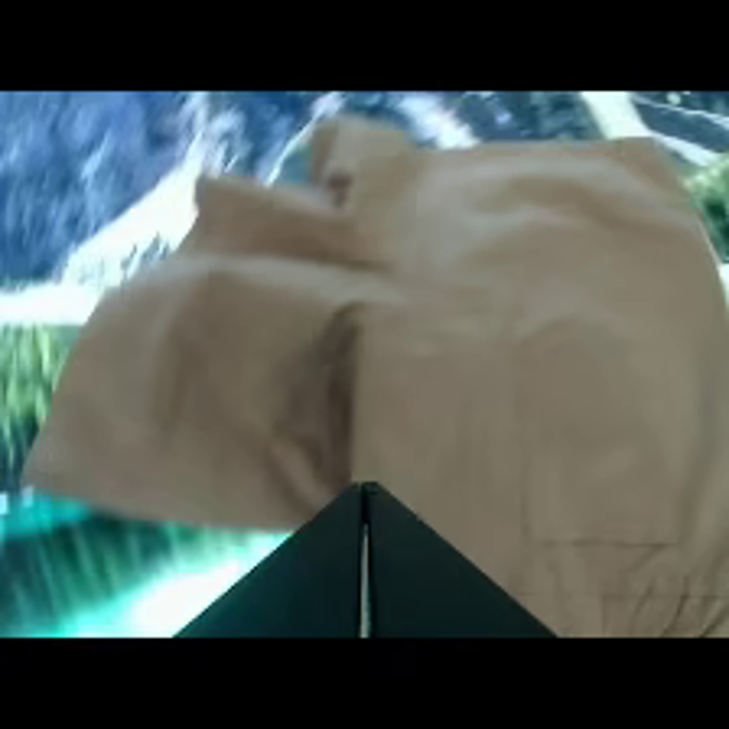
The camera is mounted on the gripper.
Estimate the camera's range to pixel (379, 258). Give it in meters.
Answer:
0.429
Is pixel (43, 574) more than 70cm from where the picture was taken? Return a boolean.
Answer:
False
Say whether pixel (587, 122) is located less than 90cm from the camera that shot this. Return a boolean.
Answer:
True
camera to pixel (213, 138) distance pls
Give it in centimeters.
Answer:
48.2
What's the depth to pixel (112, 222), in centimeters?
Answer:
45.1
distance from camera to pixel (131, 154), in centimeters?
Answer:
47.2
